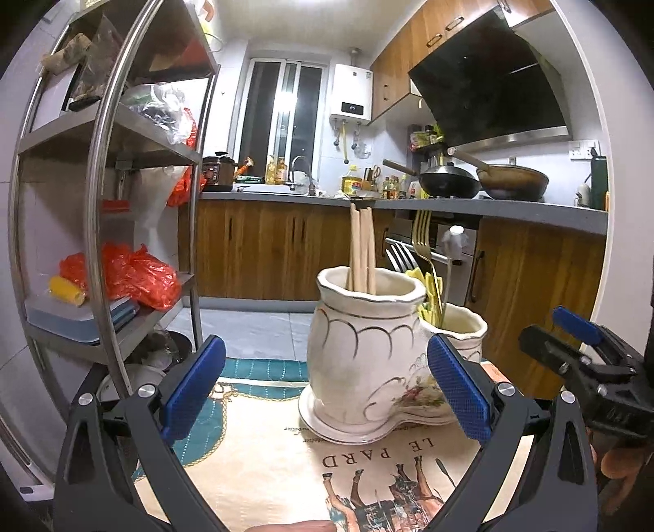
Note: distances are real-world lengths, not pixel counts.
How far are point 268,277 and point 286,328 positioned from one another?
14.26 inches

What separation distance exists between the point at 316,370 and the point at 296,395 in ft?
0.319

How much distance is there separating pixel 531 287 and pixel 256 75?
8.518ft

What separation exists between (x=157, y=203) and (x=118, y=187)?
0.612ft

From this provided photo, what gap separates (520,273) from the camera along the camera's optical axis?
1.500ft

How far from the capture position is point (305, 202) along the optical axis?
153.0cm

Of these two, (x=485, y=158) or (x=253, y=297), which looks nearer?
(x=485, y=158)

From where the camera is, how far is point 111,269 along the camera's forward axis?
0.428 m

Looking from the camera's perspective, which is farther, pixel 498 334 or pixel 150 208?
pixel 150 208

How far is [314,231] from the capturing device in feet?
5.239

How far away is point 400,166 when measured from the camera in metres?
1.124

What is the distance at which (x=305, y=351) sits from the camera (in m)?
1.252

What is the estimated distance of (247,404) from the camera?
226 mm

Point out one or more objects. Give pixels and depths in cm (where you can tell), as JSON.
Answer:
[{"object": "metal shelf rack", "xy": [97, 172]}, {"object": "wooden chopsticks", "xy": [362, 250], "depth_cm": 22.3}, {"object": "printed cloth", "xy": [266, 450], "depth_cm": 17.4}]

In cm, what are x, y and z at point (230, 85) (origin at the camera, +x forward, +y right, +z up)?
(159.2, -78.0, 152.7)

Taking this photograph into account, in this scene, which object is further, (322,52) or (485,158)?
(322,52)

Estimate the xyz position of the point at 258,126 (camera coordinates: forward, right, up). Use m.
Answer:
(1.973, -0.594, 1.285)

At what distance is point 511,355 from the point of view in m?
0.458
